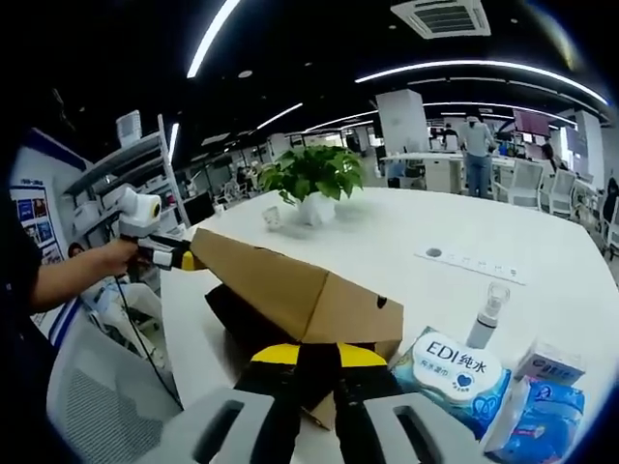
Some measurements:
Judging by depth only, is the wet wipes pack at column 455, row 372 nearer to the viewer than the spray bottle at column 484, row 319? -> Yep.
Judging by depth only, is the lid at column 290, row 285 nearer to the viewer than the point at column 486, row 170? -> Yep.
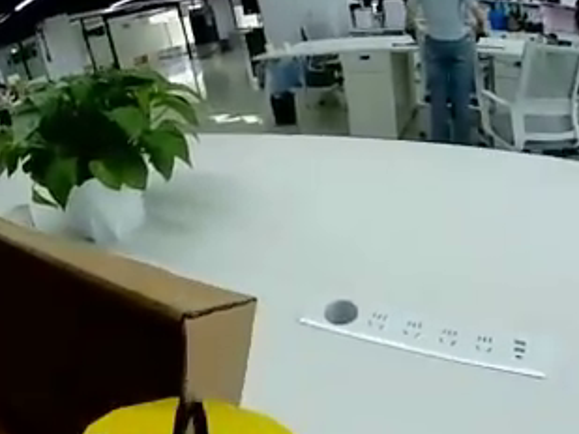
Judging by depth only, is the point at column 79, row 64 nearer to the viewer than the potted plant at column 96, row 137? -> Nope.
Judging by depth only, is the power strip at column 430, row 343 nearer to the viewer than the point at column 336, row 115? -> Yep.
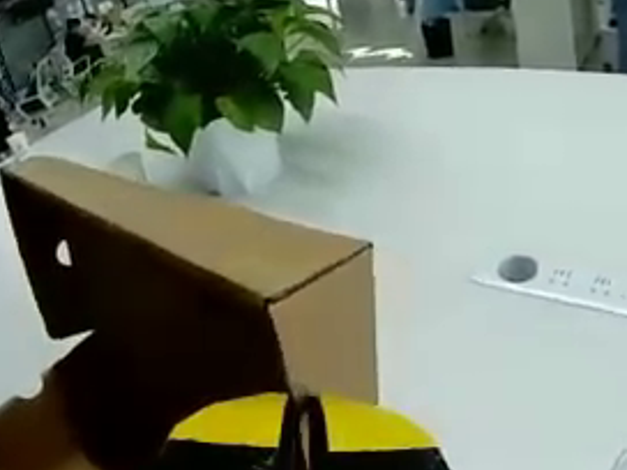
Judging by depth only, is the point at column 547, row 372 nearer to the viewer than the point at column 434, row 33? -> Yep.
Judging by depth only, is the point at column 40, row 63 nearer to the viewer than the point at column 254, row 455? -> Nope.
